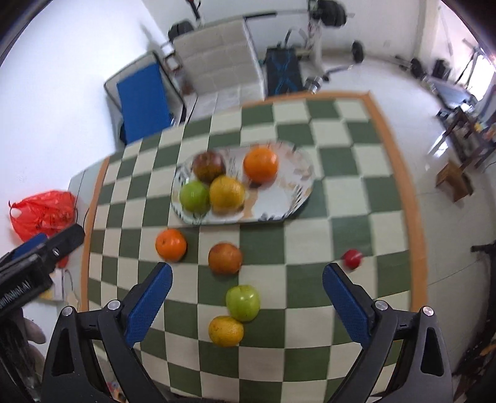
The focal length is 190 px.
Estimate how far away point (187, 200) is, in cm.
32.9
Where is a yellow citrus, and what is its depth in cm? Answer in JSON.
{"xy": [225, 330], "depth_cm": 24.6}
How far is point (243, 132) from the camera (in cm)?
41.9
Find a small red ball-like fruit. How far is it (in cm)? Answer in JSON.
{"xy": [352, 258], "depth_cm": 26.3}
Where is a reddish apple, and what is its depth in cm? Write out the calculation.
Location: (225, 258)
Endpoints: (208, 258), (242, 258)
Size in pixels = 242 − 208 = 34 px
True size ≈ 5.5 cm
Depth = focal length × true size ÷ size in pixels = 190 × 5.5 ÷ 34 = 30.7 cm
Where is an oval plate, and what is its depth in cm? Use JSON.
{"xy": [288, 198], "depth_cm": 33.4}
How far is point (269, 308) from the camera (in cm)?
29.1
